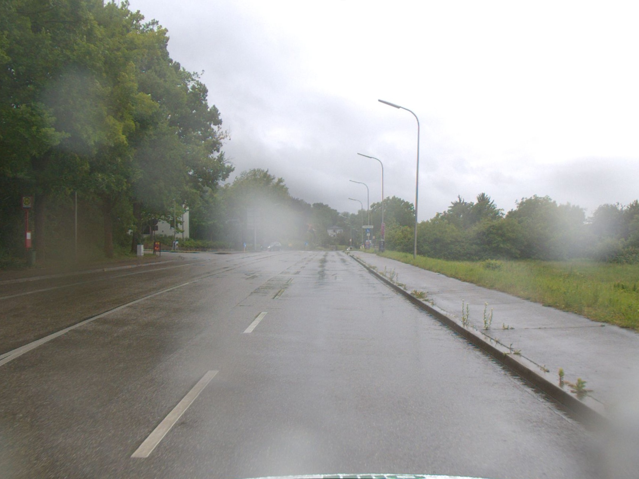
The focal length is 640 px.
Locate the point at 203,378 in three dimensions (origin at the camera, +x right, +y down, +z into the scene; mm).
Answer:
(-1241, 1414, 6953)

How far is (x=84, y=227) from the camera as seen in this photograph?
4581 cm

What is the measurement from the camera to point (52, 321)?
11709 millimetres

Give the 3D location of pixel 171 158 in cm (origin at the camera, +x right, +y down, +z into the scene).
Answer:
(-927, -485, 4078)

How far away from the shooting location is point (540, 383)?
6.94 metres

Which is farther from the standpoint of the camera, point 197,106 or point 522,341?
point 197,106

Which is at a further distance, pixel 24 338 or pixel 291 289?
pixel 291 289

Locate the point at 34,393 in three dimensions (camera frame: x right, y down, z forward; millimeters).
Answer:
(-2747, 1418, 6332)

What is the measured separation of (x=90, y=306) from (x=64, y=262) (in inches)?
899

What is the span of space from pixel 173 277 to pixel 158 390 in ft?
59.9

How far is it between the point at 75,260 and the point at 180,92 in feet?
40.3

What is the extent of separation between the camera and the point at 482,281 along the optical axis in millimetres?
19108

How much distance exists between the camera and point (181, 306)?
14.6 metres

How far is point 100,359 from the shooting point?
316 inches

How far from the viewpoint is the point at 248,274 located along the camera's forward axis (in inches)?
1058

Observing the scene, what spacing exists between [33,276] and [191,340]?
18660 mm

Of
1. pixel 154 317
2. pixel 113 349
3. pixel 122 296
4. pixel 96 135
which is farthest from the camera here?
pixel 96 135

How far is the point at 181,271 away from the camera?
29189mm

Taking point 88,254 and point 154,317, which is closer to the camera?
point 154,317

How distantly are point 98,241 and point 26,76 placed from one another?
88.5 ft

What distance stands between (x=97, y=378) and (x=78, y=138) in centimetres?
1986

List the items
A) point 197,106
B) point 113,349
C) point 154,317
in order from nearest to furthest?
point 113,349 → point 154,317 → point 197,106

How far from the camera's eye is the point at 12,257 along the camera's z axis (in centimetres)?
3043
